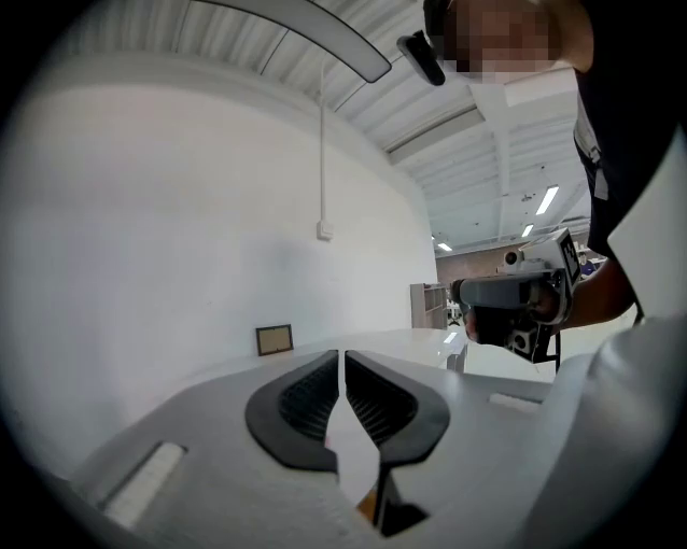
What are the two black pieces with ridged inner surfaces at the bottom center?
Gripper fingers
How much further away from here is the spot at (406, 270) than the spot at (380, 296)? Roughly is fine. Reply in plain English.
by 363mm
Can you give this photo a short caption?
Gripper view beside a white wall
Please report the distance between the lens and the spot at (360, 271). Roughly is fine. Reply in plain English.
1095mm.
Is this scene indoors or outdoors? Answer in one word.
Indoors
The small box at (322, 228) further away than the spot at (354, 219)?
no
